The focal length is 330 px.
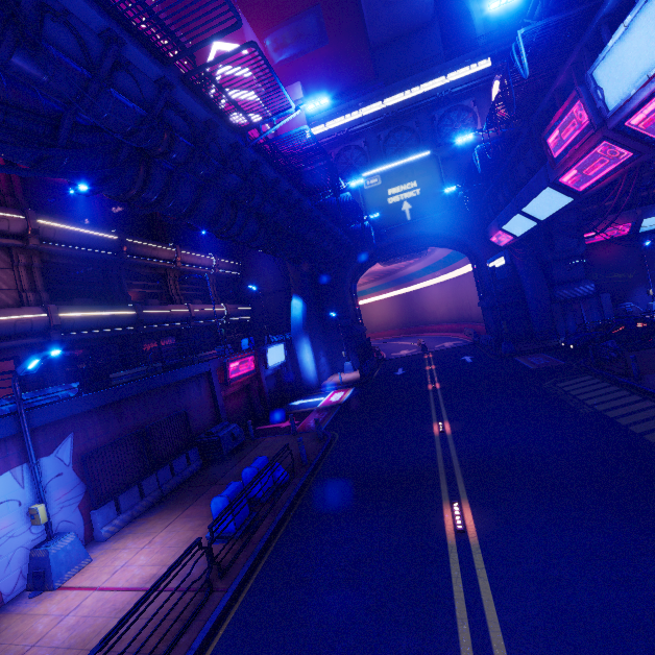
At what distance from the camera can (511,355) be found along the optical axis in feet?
81.2

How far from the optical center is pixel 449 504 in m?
8.98

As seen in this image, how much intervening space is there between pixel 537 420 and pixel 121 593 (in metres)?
14.2

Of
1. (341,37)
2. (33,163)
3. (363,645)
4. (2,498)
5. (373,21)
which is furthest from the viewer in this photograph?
(341,37)

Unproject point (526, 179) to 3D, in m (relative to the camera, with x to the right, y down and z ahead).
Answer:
(11.52, -8.55, 19.32)

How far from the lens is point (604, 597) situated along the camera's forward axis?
5585 millimetres

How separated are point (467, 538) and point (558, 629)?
93.5 inches

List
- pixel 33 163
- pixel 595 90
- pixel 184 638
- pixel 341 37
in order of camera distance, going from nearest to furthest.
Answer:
pixel 184 638, pixel 33 163, pixel 595 90, pixel 341 37

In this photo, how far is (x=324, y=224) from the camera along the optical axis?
74.8ft

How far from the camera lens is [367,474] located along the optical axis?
11.7 meters

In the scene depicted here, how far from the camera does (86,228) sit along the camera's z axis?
18598mm

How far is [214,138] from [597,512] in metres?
14.9

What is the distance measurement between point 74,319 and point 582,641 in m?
21.1

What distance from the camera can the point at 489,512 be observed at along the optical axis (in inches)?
326

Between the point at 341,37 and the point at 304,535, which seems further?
the point at 341,37

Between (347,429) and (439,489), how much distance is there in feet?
24.5

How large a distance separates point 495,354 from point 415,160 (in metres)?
18.8

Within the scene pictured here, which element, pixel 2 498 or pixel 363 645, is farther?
pixel 2 498

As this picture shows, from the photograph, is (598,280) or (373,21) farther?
(373,21)

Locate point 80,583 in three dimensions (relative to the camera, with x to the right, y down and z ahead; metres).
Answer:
(-6.48, 6.72, 8.79)

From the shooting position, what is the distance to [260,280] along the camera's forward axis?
34543 mm

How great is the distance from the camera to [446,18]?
4320cm

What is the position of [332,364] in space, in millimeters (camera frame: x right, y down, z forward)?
(490, 3814, 34433)
